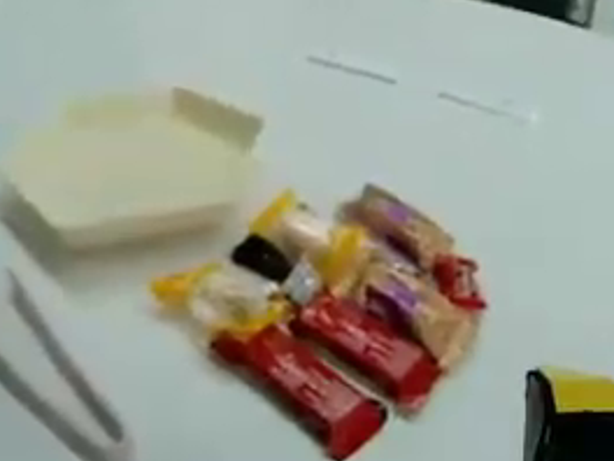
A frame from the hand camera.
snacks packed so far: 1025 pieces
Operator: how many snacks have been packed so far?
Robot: 1025 pieces
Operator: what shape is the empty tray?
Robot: it looks roughly hexagonal, with low sides.
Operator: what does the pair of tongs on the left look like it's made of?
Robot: metal, by the look of it
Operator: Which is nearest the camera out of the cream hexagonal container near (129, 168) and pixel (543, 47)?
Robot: The cream hexagonal container near (129, 168) is closer.
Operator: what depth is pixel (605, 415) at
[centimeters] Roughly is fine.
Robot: I'd say 9 cm.
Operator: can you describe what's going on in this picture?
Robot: a bunch of wrapped snacks in red, yellow and tan packaging sits in a pile on a white surface. there's an empty cream tray next to them, and a pair of metal-looking tongs at the left edge. a black and yellow object pokes in at the lower right.
